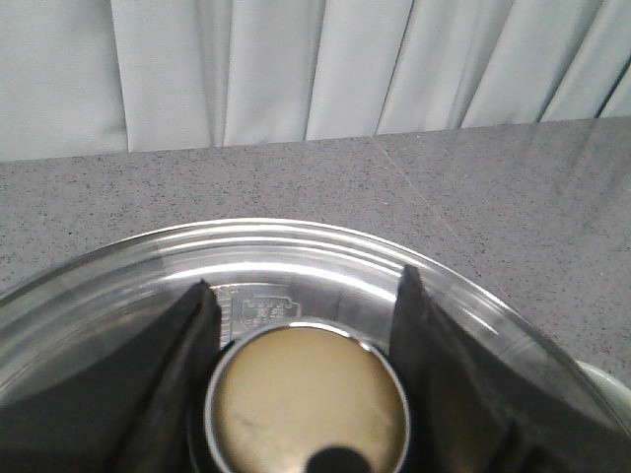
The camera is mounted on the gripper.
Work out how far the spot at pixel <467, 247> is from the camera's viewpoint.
Depth: 44.8 centimeters.
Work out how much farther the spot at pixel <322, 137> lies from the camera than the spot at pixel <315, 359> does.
46.0 centimeters, approximately.
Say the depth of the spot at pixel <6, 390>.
I'd say 15.8 centimeters.
